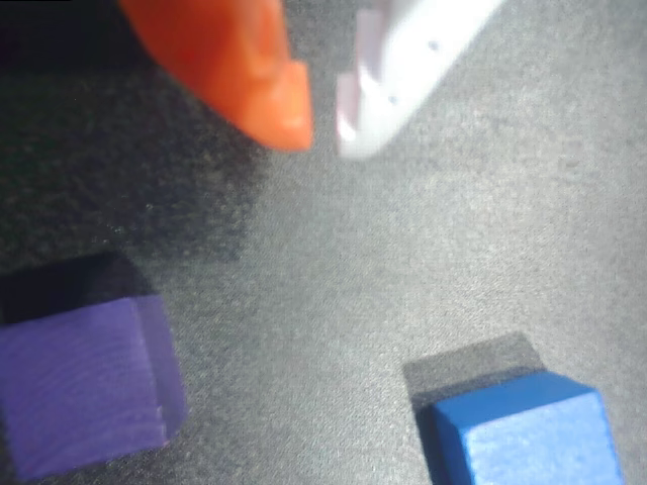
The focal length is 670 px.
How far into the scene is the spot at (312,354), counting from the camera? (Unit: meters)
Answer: About 0.151 meters
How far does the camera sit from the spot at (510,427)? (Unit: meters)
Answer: About 0.132 meters
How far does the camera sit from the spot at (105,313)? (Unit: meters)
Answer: About 0.121 meters
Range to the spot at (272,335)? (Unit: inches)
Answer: About 5.9 inches
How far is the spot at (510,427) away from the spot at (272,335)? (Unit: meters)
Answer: About 0.055 meters
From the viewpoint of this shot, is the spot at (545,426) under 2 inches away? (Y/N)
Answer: N
